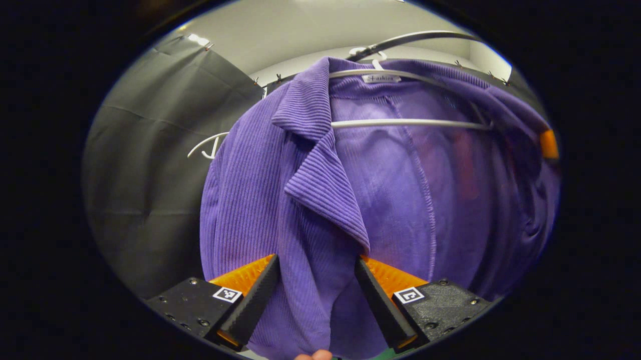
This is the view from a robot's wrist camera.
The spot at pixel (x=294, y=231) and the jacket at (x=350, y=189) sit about 6 cm from each other.
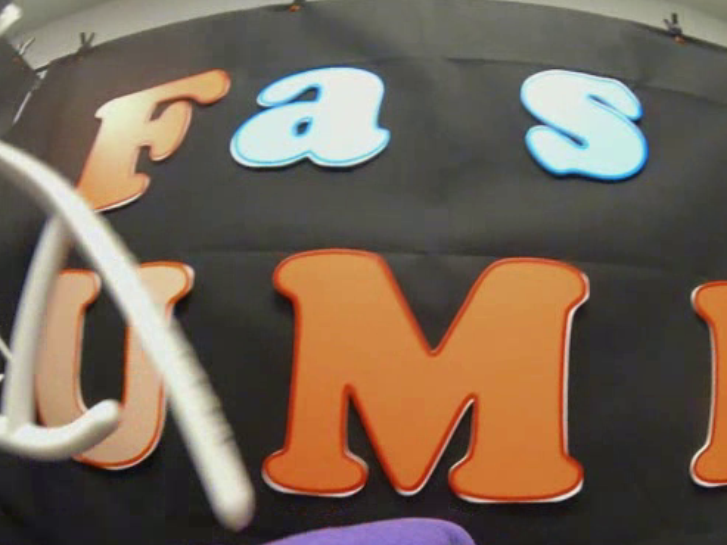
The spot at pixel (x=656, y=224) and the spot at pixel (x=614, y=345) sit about 21 cm from each other.
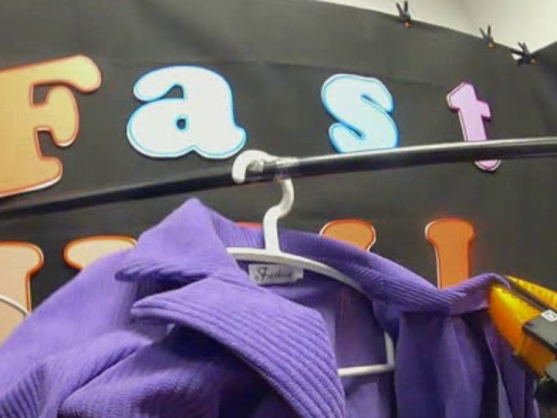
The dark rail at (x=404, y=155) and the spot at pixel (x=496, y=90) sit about 94 cm from each other.
